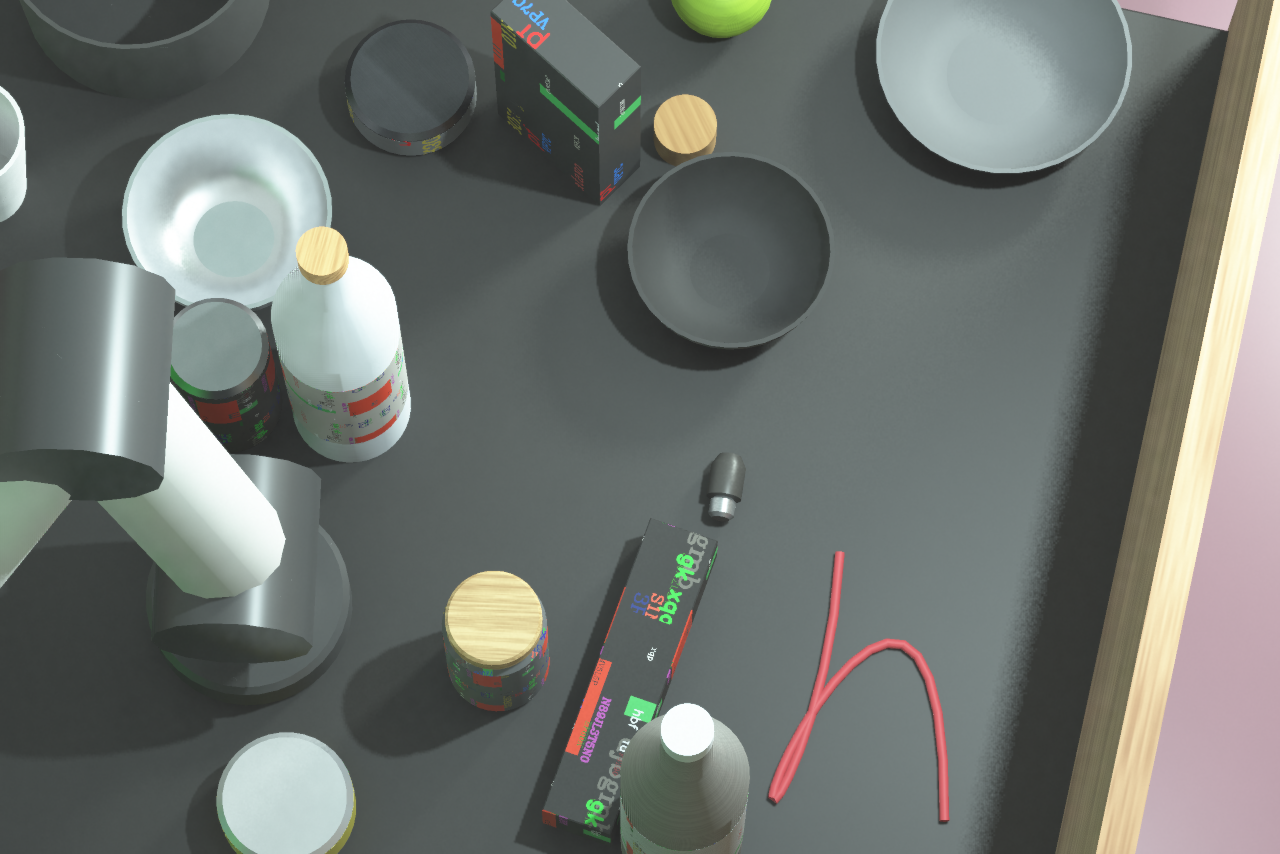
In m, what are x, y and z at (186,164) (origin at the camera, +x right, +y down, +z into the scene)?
(-0.294, -0.170, 2.927)

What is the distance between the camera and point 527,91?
2.868 meters

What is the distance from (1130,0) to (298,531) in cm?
116.2

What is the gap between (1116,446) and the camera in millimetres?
2898

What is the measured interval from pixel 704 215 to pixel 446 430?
220mm

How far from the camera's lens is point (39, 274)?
2.386 meters

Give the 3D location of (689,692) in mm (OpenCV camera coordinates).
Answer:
(31, 167, 2850)

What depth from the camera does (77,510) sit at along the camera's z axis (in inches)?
113.52

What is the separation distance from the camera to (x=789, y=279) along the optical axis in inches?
115.05

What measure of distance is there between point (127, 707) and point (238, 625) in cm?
18.2

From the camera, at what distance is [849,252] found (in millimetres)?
2936

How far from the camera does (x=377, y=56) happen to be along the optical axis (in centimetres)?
293.8

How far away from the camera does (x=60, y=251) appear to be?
115.54 inches

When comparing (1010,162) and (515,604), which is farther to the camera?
(1010,162)

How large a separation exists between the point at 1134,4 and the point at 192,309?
1112 mm

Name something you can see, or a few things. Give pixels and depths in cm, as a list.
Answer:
- box (629,677): 281.3 cm
- bottle (683,786): 259.4 cm

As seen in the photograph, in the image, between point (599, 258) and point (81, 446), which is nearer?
point (81, 446)
